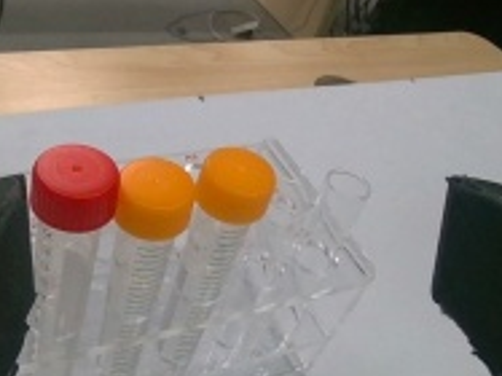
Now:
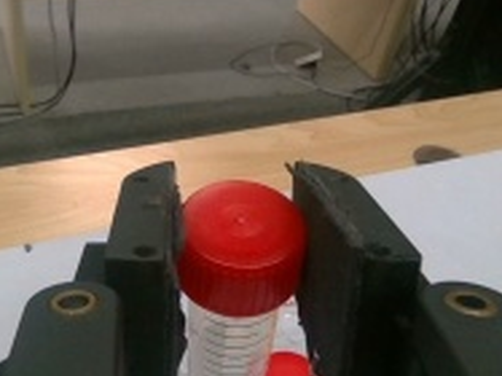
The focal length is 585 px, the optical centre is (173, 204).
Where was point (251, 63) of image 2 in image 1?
[187, 27]
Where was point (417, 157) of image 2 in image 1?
[318, 81]
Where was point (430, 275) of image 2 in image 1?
[312, 182]
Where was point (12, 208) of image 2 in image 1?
out of view
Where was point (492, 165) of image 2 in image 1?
[388, 92]
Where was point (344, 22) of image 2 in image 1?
out of view
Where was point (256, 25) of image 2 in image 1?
out of view
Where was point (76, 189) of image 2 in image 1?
out of view
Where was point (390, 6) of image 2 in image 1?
out of view
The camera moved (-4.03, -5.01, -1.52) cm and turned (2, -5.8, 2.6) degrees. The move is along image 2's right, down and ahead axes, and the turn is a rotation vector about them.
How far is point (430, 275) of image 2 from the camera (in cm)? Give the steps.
Match in image 1: (312, 182)
Lens distortion: small
Without the rotation = (312, 182) rotated by (-2, 5.8, -2.6) degrees = (375, 194)
Parallax in y = 194 − 275 = -81 px
Pixels from centre = 194 − 204 = -10 px
Depth = (focal length × move down − pixels from centre × move ahead) / parallax = (585 × (-5.01) − (-10) × (-1.52)) / (-81) = (-2930.85 − 15.2) / (-81) = -2946.05 / (-81) = 36.4 cm
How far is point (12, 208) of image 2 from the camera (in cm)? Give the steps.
Match in image 1: out of view, so can't triangulate
Depth ≈ 40.7 cm
